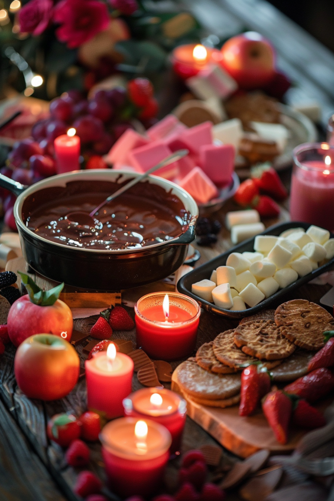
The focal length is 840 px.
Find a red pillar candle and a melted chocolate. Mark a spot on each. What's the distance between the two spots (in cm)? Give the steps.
Red pillar candle: at (135, 455), depth ≈ 75.7 cm
Melted chocolate: at (110, 220), depth ≈ 107.0 cm
Offset in the image plane ≈ 22.8 cm
Depth offset = 107.0 − 75.7 = 31.3 cm
Total distance = √(offset in the image plane² + depth offset²) = √(22.8² + 31.3²) = 38.7 cm
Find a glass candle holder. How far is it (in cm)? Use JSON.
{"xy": [166, 327], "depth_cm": 91.5}
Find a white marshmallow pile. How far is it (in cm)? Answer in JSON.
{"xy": [266, 267], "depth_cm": 100.9}
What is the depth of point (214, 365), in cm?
88.9
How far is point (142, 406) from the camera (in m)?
0.810
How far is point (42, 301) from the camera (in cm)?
90.2
